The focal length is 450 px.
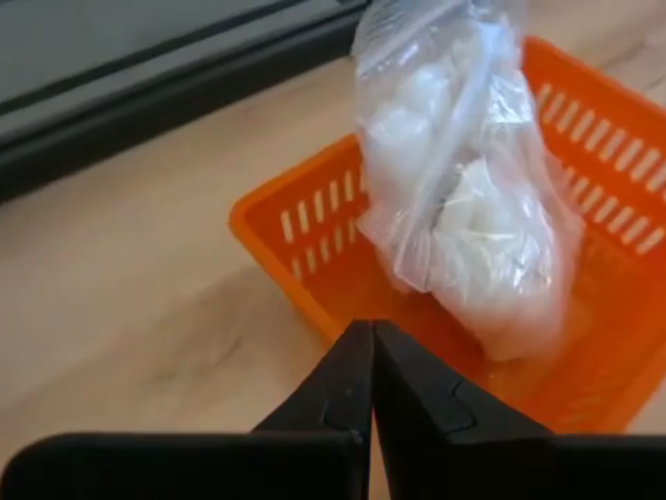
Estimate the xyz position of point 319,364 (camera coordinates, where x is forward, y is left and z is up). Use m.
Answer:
(0.077, 0.002, -0.020)

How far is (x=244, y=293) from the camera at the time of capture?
0.19m

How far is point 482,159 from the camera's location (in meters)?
0.15

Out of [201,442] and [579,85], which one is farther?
[579,85]

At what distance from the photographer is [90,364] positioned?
0.17 metres

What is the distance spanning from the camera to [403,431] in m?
0.07

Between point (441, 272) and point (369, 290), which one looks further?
point (369, 290)

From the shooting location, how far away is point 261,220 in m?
0.15

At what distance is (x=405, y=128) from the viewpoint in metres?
0.15

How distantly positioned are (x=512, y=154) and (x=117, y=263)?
163mm

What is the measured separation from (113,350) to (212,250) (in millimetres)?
56

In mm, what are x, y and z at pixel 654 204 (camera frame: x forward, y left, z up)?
(172, -125, 18)

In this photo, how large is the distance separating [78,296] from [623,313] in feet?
0.73

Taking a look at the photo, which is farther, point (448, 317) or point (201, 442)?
point (448, 317)

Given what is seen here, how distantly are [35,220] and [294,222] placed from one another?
0.13 m

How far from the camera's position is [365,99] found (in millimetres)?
152

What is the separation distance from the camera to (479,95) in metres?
0.15
